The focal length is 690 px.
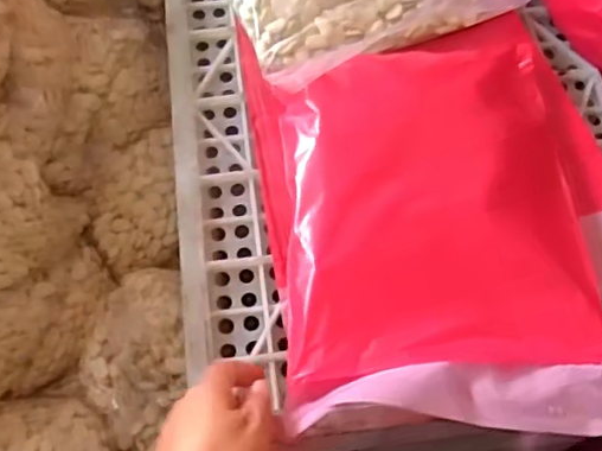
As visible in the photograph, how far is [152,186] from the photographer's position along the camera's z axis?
0.702 m

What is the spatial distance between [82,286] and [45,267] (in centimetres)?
3.9

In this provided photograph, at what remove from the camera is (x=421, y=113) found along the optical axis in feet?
1.772

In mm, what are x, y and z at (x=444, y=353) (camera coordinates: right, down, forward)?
(98, 86, 466)

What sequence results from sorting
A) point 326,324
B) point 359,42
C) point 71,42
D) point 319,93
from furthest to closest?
point 71,42 → point 359,42 → point 319,93 → point 326,324

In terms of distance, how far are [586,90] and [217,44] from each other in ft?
1.143

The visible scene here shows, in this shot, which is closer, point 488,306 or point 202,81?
point 488,306

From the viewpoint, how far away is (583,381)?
1.529 ft

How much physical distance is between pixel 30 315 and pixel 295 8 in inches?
14.53

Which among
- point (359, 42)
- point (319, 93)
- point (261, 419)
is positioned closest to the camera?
point (261, 419)

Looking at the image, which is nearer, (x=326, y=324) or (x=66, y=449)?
(x=326, y=324)

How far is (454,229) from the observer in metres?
0.503

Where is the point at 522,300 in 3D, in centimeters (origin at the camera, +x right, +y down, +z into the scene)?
(15.8, 5.4, 49.1)

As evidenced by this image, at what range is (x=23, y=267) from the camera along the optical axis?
2.057 feet

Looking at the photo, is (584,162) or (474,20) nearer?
(584,162)

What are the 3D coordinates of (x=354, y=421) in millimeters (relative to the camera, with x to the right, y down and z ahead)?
(39, 142, 498)

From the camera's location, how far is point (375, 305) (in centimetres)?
46.9

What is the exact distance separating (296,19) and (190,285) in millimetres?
254

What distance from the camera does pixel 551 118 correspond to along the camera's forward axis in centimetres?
58.9

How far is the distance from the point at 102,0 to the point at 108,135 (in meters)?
0.167

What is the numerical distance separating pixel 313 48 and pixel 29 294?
1.128ft

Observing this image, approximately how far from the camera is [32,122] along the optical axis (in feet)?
2.078

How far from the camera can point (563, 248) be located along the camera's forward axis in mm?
518
